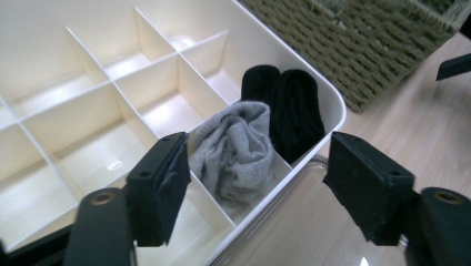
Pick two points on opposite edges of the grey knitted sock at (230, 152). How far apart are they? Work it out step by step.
Physical size: about 6.1 cm
Endpoints: (230, 106), (230, 200)
Size in pixels = 200 - 106 = 94 px
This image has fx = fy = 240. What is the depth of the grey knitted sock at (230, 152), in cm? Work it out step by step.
Depth = focal length * physical size / size in pixels = 240 * 6.1 / 94 = 15.6 cm
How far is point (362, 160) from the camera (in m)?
0.077
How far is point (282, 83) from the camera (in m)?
0.174
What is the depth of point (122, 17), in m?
0.208
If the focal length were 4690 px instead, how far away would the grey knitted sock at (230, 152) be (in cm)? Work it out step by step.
Depth = focal length * physical size / size in pixels = 4690 * 6.1 / 94 = 304.4 cm
